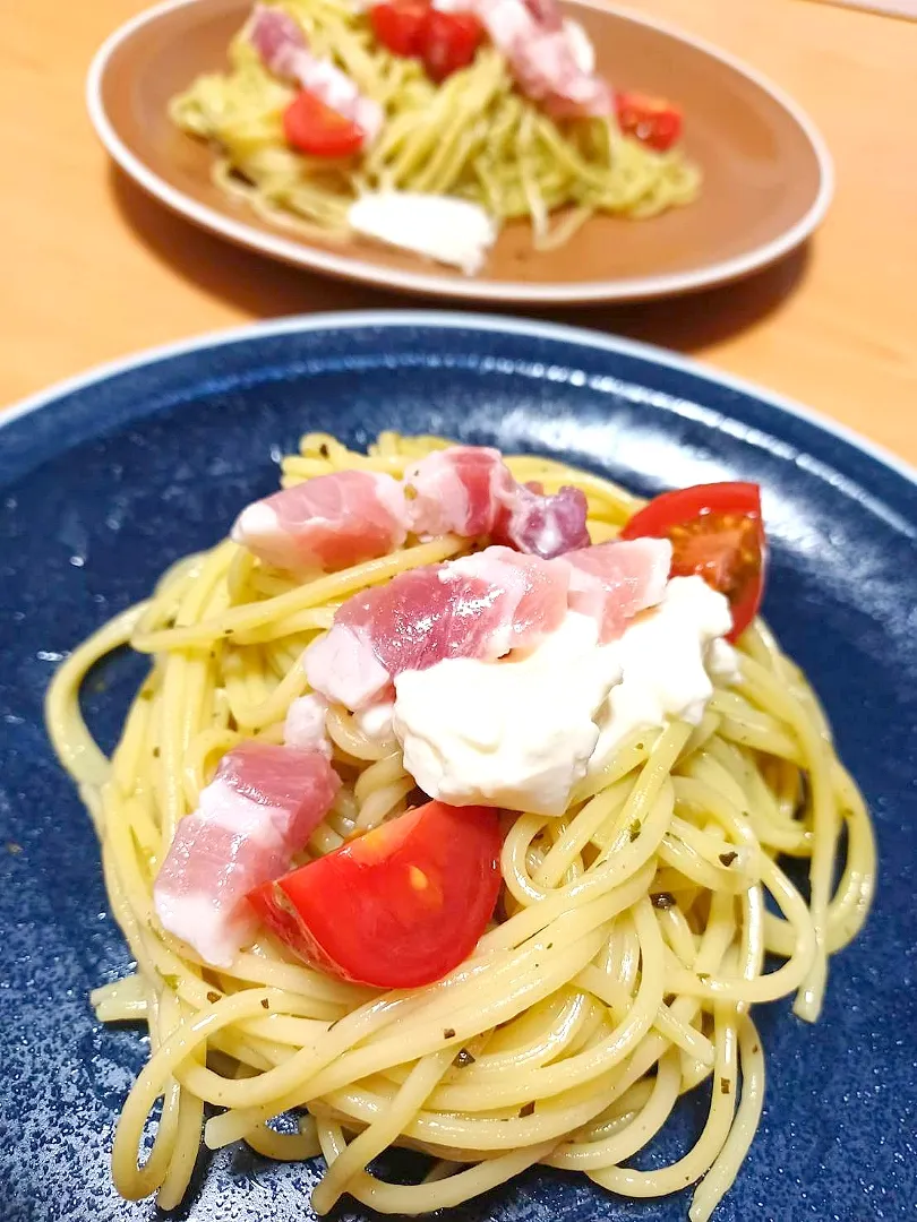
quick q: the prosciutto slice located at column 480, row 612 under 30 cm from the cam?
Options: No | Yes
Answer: Yes
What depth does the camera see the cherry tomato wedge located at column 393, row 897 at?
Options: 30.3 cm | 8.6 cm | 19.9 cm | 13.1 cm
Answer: 19.9 cm
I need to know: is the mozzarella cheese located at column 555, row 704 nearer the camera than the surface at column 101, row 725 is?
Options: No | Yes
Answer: Yes
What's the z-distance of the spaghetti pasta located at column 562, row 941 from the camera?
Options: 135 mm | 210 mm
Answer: 210 mm
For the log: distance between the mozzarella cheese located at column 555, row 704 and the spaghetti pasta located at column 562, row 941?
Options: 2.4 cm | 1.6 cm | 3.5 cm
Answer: 3.5 cm
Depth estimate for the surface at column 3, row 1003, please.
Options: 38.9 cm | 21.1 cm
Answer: 21.1 cm
